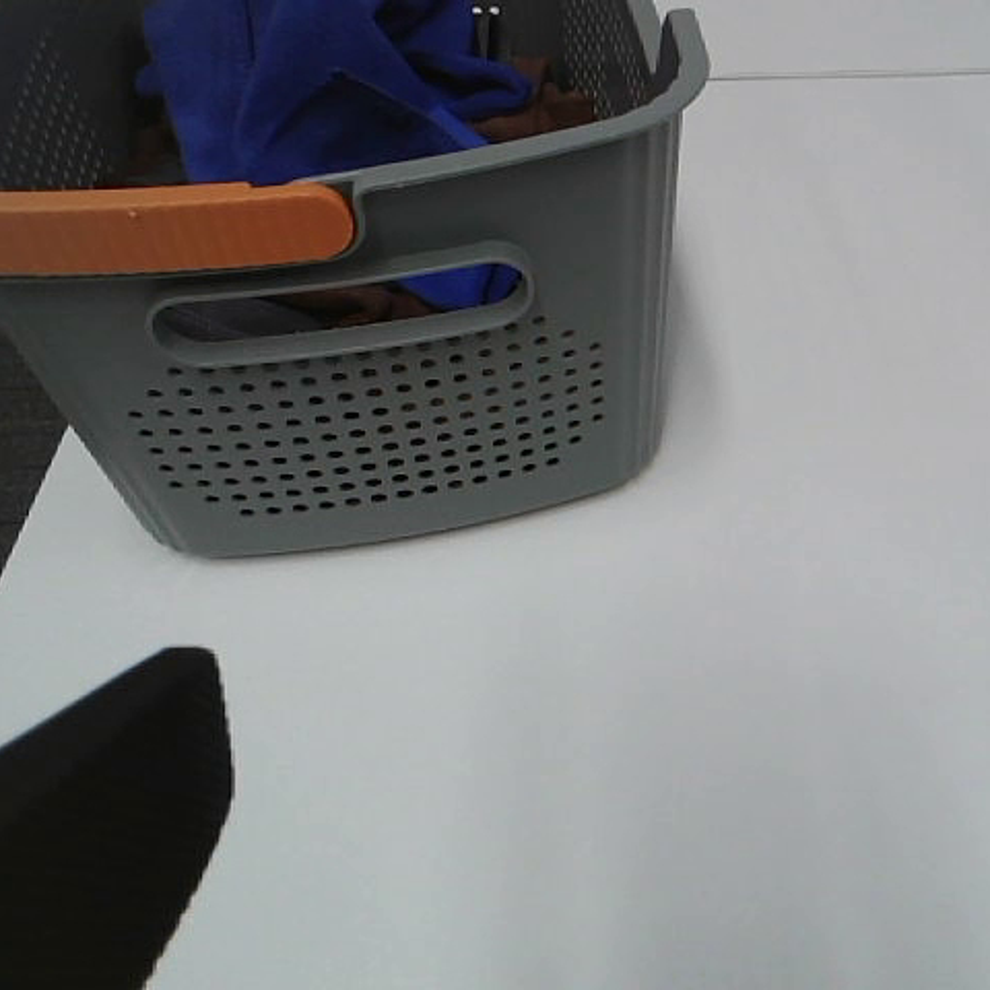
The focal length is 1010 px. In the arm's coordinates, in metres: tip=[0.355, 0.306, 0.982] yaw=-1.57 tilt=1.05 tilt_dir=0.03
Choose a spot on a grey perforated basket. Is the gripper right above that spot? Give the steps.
Grey perforated basket: pixel (394, 413)
Spot straight below the gripper: below the picture
Error right in the picture ≈ -0.092 m
Error up in the picture ≈ 0.197 m
Picture right, in the arm's axes = (cos(yaw), sin(yaw)) = (cos(-1.57), sin(-1.57)) = (0.001, -1.000)
Picture up, in the arm's axes = (-sin(yaw), cos(yaw)) = (1.000, 0.001)
Move = error right × picture right + error up × picture up = -0.092 × (0.001, -1.000) + 0.197 × (1.000, 0.001) = (0.197, 0.092) m
New position = tip + move = (0.355, 0.306) + (0.197, 0.092) = (0.552, 0.398) m
Distance to move = √(0.197² + 0.092²) = 0.217 m
Lined up (within 0.02 m)? 0.217 ≥ 0.02, so no
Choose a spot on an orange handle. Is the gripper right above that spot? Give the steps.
Orange handle: pixel (168, 225)
Spot straight below the gripper: below the picture
Error right in the picture ≈ -0.133 m
Error up in the picture ≈ 0.180 m
Picture right, in the arm's axes = (cos(yaw), sin(yaw)) = (cos(-1.57), sin(-1.57)) = (0.001, -1.000)
Picture up, in the arm's axes = (-sin(yaw), cos(yaw)) = (1.000, 0.001)
Move = error right × picture right + error up × picture up = -0.133 × (0.001, -1.000) + 0.180 × (1.000, 0.001) = (0.180, 0.133) m
New position = tip + move = (0.355, 0.306) + (0.180, 0.133) = (0.535, 0.439) m
Distance to move = √(0.180² + 0.133²) = 0.224 m
Lined up (within 0.02 m)? 0.224 ≥ 0.02, so no
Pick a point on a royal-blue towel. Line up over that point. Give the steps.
Royal-blue towel: pixel (333, 85)
Spot straight below the gripper: below the picture
Error right in the picture ≈ -0.138 m
Error up in the picture ≈ 0.365 m
Picture right, in the arm's axes = (cos(yaw), sin(yaw)) = (cos(-1.57), sin(-1.57)) = (0.001, -1.000)
Picture up, in the arm's axes = (-sin(yaw), cos(yaw)) = (1.000, 0.001)
Move = error right × picture right + error up × picture up = -0.138 × (0.001, -1.000) + 0.365 × (1.000, 0.001) = (0.365, 0.138) m
New position = tip + move = (0.355, 0.306) + (0.365, 0.138) = (0.720, 0.444) m
Distance to move = √(0.365² + 0.138²) = 0.390 m
Already lined up (within 0.02 m)? 0.390 ≥ 0.02, so no
